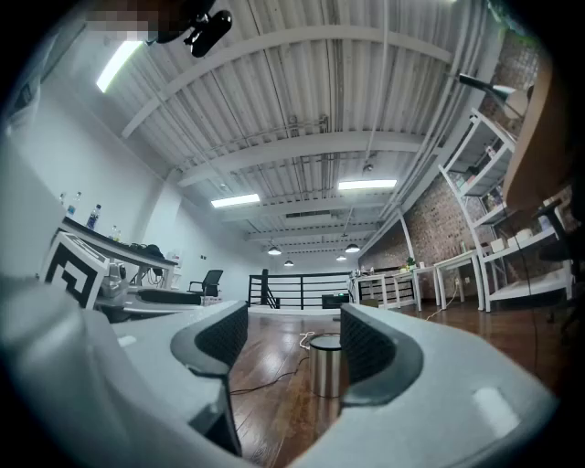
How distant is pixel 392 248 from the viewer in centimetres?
401.7

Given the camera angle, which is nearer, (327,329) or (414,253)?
(327,329)

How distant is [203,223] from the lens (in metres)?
3.474

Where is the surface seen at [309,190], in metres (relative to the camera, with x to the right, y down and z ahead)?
(0.384, -1.135, 3.424)

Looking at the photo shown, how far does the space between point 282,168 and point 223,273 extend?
3.633 m

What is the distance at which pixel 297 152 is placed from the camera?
2051 millimetres

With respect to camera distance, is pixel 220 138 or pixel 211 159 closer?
pixel 220 138

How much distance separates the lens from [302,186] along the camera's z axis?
328.9cm

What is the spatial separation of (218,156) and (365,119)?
2.792m

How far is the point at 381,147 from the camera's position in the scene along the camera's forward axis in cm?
184.1

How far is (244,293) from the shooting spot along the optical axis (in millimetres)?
5061

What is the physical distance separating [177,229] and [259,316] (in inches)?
106.06

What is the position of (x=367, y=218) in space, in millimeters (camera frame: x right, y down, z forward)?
(2572, -591, 4478)

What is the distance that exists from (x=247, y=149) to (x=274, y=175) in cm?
87.4

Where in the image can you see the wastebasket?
[326, 365]

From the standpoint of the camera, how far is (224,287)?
13.224 feet

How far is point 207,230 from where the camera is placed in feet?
11.928
